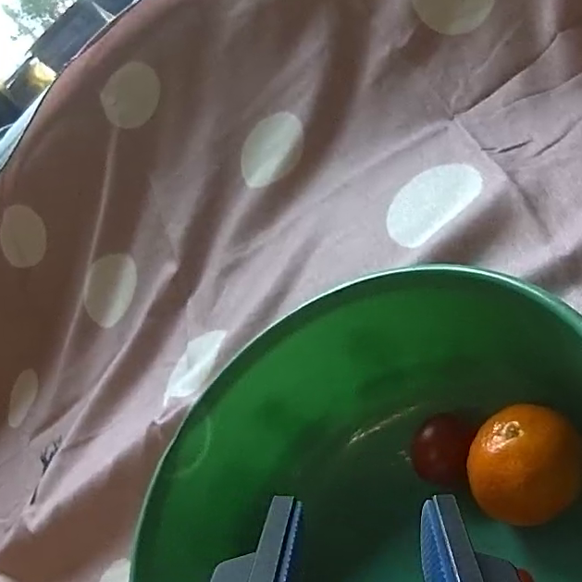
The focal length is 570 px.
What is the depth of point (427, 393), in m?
0.261
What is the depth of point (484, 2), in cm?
35.5
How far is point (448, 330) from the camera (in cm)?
23.1
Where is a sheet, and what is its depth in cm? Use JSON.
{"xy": [530, 20], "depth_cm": 34.2}
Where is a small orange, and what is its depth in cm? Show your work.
Pixel: (526, 464)
Edges: (508, 522), (546, 407)
Size in the image = sqrt((546 - 508)^2 + (522 - 407)^2) = 121 px
True size: about 4.4 cm
Depth = focal length * true size / size in the image = 570 * 4.4 / 121 = 20.7 cm
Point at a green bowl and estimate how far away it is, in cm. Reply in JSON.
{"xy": [319, 404], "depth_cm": 27.1}
